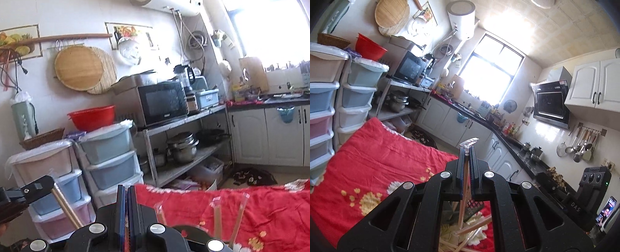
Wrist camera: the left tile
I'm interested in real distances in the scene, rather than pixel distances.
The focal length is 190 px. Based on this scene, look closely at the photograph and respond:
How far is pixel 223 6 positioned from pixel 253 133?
5.770 feet

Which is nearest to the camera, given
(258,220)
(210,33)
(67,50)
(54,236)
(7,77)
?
(258,220)

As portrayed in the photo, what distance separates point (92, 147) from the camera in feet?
3.081

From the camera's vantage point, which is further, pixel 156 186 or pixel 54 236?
pixel 156 186

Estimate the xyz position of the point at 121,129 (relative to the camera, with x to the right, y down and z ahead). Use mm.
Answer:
(-186, 17, 1028)

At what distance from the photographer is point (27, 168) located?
2.369 ft

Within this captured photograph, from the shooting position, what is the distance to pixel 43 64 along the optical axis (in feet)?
3.541

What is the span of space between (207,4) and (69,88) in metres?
2.288

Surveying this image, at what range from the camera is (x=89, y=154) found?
94.8cm

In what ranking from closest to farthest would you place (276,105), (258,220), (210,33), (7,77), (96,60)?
(258,220)
(7,77)
(96,60)
(276,105)
(210,33)

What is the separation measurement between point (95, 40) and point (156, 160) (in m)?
1.098

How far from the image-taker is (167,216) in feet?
1.805

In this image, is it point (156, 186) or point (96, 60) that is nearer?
point (156, 186)

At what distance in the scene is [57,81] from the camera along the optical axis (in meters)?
1.142

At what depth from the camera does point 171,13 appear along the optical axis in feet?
6.779

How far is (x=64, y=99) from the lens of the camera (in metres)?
1.168

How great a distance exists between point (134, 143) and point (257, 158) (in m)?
1.381

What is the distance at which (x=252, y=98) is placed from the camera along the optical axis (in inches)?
75.44

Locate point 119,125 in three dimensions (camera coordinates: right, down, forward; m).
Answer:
(-0.194, 0.000, 1.027)

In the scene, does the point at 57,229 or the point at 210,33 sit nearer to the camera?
the point at 57,229

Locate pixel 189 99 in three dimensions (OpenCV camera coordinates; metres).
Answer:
(0.283, -0.224, 1.526)

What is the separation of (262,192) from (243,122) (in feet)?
4.700

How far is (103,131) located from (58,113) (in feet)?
1.381
